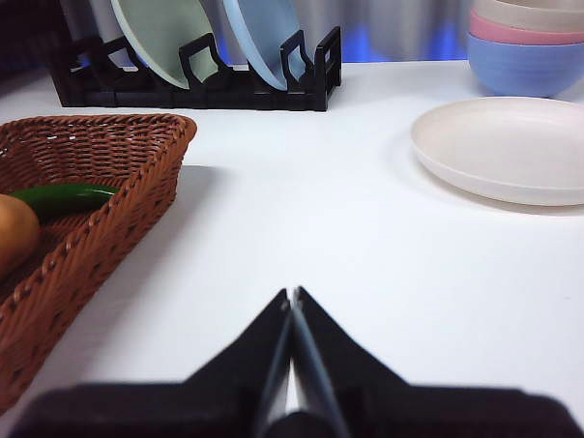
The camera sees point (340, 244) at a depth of 32.2 cm.
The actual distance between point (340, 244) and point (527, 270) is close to 12.3 cm.
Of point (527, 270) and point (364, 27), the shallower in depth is point (527, 270).
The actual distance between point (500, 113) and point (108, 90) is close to 50.6 cm.
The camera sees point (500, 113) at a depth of 46.5 cm.
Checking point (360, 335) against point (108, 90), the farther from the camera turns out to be point (108, 90).
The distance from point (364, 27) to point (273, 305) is 70.2 cm.
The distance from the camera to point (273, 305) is 11.6 cm.
